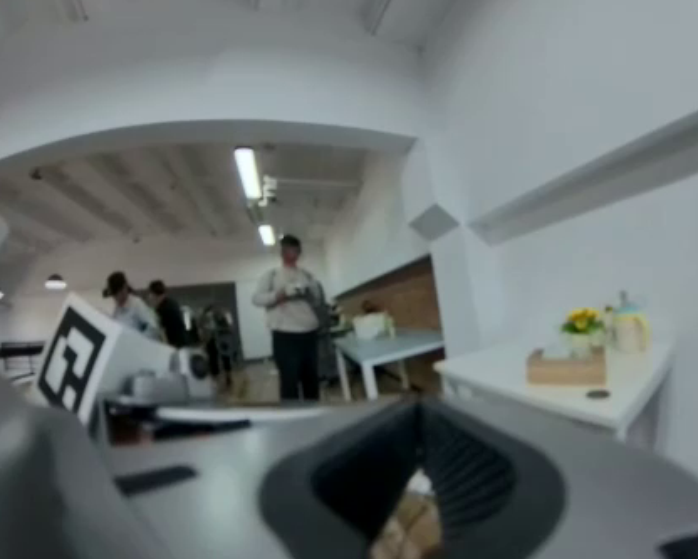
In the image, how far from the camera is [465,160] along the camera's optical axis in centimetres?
129.4

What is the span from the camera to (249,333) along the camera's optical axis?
6.135m

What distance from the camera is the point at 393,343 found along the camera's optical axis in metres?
2.005

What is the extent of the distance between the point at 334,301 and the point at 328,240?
1499 mm

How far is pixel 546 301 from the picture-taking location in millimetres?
1004

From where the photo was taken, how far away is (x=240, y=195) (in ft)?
15.440

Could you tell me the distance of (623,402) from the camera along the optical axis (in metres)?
0.316

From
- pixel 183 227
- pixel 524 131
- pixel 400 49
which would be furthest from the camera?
pixel 183 227

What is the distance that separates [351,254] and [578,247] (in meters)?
3.618

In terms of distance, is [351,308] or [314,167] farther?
[351,308]

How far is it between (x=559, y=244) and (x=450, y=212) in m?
0.643

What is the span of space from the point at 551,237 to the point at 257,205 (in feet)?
13.287

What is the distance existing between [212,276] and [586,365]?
711.7cm

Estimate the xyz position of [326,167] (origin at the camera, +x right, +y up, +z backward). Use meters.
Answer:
(-0.375, 1.628, -3.581)

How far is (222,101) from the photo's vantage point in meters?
1.233

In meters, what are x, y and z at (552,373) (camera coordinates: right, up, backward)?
(0.551, -0.273, -0.530)

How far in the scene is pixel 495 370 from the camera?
0.797 metres

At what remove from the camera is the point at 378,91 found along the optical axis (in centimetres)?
147.1

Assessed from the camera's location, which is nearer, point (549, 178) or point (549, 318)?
point (549, 178)

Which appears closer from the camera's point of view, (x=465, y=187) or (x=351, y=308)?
(x=465, y=187)

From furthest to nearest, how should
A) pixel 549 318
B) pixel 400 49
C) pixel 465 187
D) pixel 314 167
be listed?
pixel 314 167, pixel 400 49, pixel 465 187, pixel 549 318

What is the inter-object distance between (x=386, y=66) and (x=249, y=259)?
19.069ft

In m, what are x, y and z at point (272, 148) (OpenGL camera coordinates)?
(-0.911, 1.452, -2.727)
